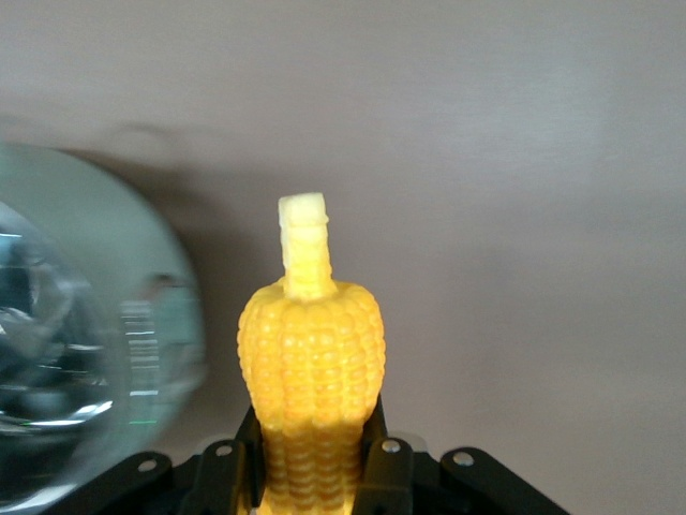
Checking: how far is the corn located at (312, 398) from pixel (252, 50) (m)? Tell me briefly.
A string stretched from the corn located at (312, 398) to pixel (252, 50) would measure 0.272 metres.
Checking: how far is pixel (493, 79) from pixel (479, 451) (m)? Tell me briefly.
A string stretched from pixel (493, 79) to pixel (479, 451) would measure 0.279 metres.
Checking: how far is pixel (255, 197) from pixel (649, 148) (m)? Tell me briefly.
A string stretched from pixel (255, 197) to pixel (649, 148) would measure 0.310 metres.
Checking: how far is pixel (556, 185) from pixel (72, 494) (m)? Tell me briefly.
A string stretched from pixel (556, 185) to pixel (72, 494) would measure 0.347 metres.
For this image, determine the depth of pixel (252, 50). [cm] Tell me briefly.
Pixel (252, 50) appears at a camera distance of 30.3 centimetres.
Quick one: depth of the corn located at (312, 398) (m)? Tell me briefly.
The z-distance from the camera to the corn located at (312, 398) is 0.121 metres.
